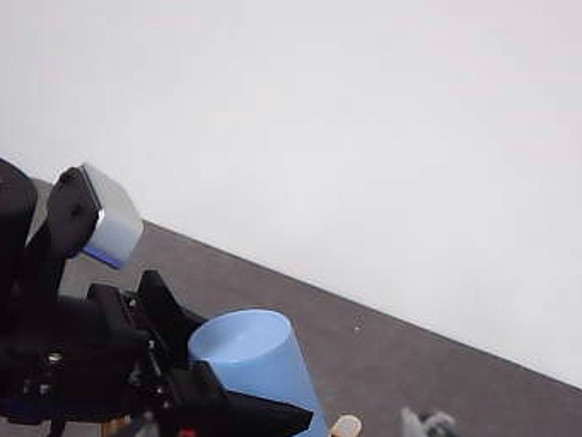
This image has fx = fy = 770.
the spot at x=65, y=31 → the spot at x=166, y=110 length (centimeters) = 17.4
farther from lens, the spot at x=294, y=231 or the spot at x=40, y=379 = spot at x=294, y=231
the spot at x=65, y=31 distance to camera (centimeters) = 105.5
which farther the spot at x=272, y=429 or the spot at x=318, y=229 = spot at x=318, y=229
depth excess of the spot at x=166, y=110 over the spot at x=45, y=321 (centimeters) = 67.5
